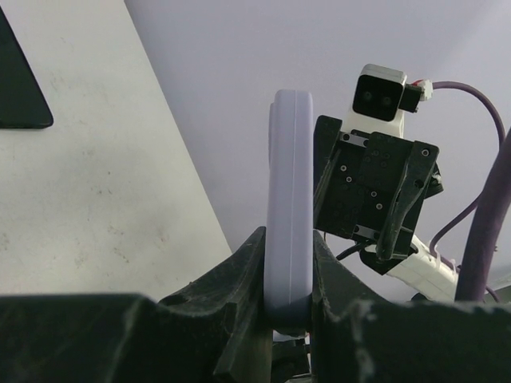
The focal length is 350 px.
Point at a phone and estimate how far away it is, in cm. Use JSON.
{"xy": [288, 251], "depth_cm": 9.4}
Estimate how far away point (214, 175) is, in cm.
83.7
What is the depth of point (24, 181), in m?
0.336
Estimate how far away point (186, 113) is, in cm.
81.1
